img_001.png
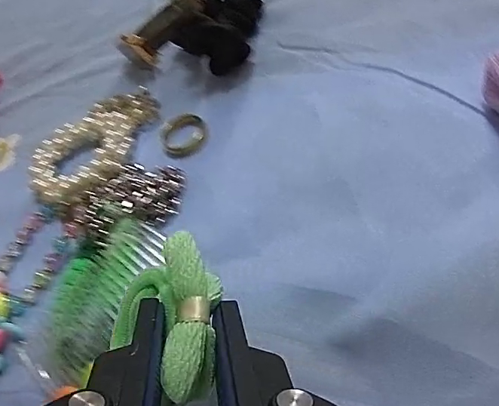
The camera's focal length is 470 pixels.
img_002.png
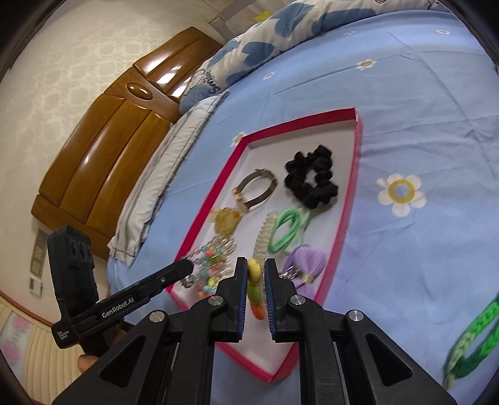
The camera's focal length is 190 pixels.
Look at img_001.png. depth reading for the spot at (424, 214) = 0.163 m.
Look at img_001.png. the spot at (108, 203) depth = 0.204 m.
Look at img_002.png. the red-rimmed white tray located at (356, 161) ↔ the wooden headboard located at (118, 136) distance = 1.059 m.
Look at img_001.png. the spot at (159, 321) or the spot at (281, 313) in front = The spot at (159, 321).
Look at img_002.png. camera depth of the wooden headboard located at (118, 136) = 0.760 m.
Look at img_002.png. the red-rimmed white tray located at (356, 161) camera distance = 0.162 m.
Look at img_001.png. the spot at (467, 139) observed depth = 0.174 m.
